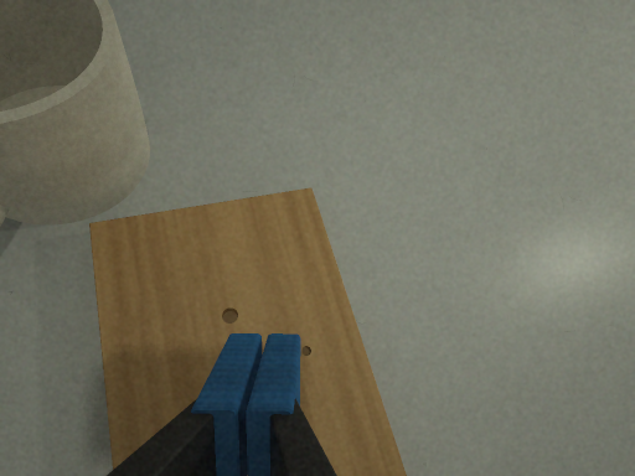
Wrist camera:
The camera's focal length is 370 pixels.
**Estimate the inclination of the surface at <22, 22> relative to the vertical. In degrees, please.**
1 degree.

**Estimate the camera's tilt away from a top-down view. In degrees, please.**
26 degrees.

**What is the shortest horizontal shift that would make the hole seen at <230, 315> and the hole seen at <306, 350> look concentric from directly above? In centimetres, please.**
4 cm.

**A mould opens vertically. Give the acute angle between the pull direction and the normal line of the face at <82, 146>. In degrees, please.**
89 degrees.

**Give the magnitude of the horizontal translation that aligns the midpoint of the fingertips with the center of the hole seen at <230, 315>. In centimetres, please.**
3 cm.

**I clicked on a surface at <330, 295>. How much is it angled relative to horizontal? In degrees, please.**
0 degrees.

